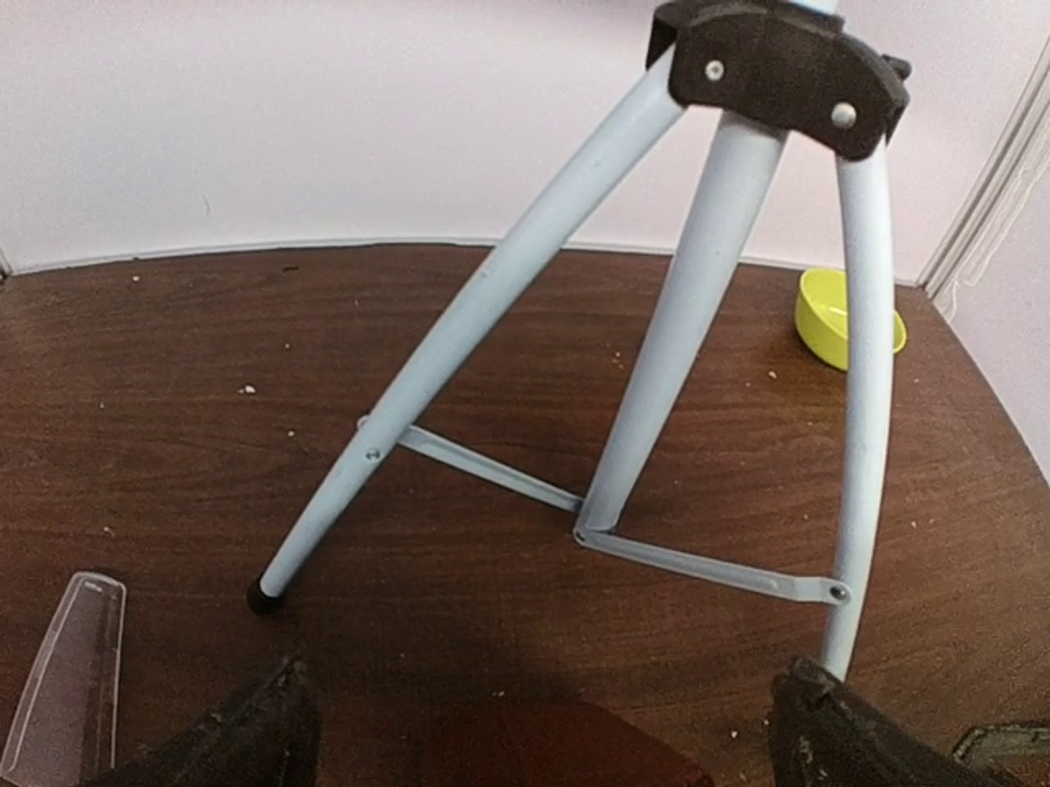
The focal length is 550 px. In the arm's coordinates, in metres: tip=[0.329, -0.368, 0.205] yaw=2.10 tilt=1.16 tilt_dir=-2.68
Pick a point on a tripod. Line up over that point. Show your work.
Tripod: at (778, 64)
Going straight down, the gripper lands at: (479, 768)
Offset right in the picture: about 0.036 m
Offset up in the picture: about 0.099 m
Picture right, in the arm's axes = (cos(yaw), sin(yaw)) = (cos(2.10), sin(2.10)) = (-0.505, 0.863)
Picture up, in the arm's axes = (-sin(yaw), cos(yaw)) = (-0.863, -0.505)
Move = offset right * picture right + offset up * picture up = 0.036 * (-0.505, 0.863) + 0.099 * (-0.863, -0.505) = (-0.104, -0.019) m
Target = tip + move = (0.329, -0.368) + (-0.104, -0.019) = (0.225, -0.387) m
Distance to move = sqrt((-0.104)^2 + (-0.019)^2) = 0.106 m
Already lined up (within 0.02 m)? 0.106 >= 0.02, so no
